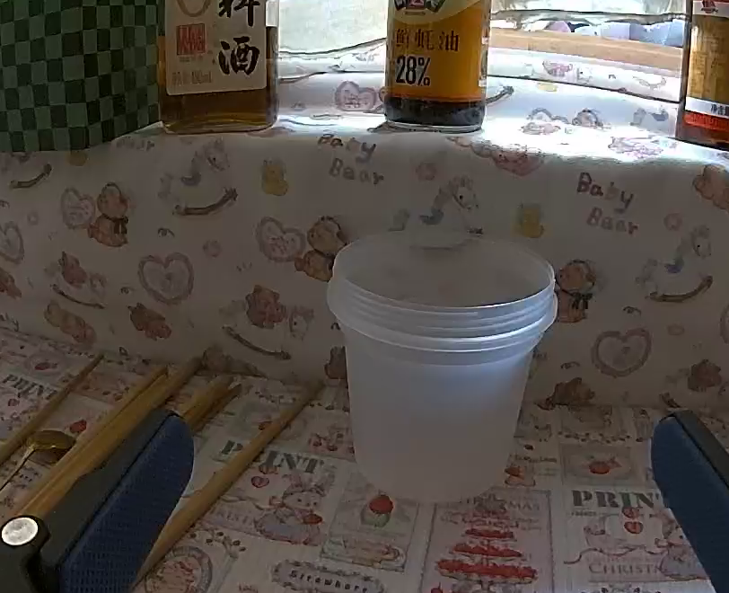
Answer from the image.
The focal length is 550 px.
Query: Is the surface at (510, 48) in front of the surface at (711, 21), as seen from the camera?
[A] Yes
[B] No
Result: [B]
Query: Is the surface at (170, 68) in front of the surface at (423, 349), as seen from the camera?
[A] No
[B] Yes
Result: [A]
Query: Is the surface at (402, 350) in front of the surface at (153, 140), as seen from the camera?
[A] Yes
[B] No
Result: [A]
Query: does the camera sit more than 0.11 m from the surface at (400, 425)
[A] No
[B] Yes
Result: [B]
